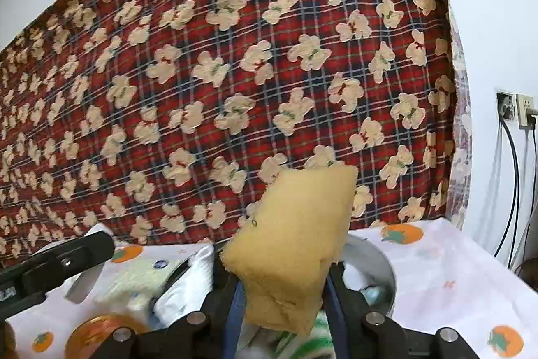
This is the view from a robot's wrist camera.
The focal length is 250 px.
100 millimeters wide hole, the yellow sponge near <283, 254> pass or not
Yes
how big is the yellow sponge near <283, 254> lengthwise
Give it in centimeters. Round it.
8 centimeters
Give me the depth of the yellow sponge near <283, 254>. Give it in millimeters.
96 millimeters
